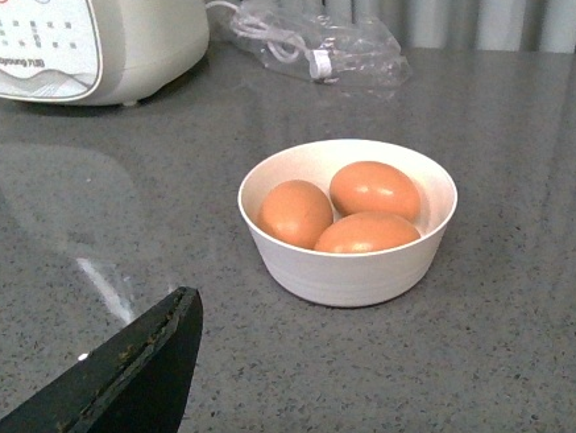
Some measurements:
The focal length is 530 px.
How far away along the pointing direction is the white kitchen machine at pixel x=74, y=3 from the gripper fingertips in cm? Along the gripper's pointing direction, the white kitchen machine at pixel x=74, y=3 lies ahead of the fingertips by 35.4 centimetres.
Side offset from my fingertips to the top egg at pixel x=367, y=186 in cm? Relative to the jaws, the side-to-side position of the top egg at pixel x=367, y=186 is 0.7 centimetres to the left.
How far ahead, along the approach direction, is the top egg at pixel x=367, y=186 from the gripper fingers in cm? The axial distance from the jaws to the top egg at pixel x=367, y=186 is 18.8 centimetres.
How much further along its pointing direction must the tool tip go to reach the level of the white bowl at pixel x=323, y=279 in cm? The forward offset of the white bowl at pixel x=323, y=279 from the gripper's fingertips along the approach axis is 12.0 centimetres.
Which direction, left or right, aligns the end effector with the white kitchen machine at pixel x=74, y=3? Measured against the claw, the white kitchen machine at pixel x=74, y=3 lies left.
how far left-right is the white bowl at pixel x=323, y=279 relative to the hand
(Unit: cm) I need to move sideways to line up with the white bowl at pixel x=323, y=279, and the move is 2.7 centimetres to the left.
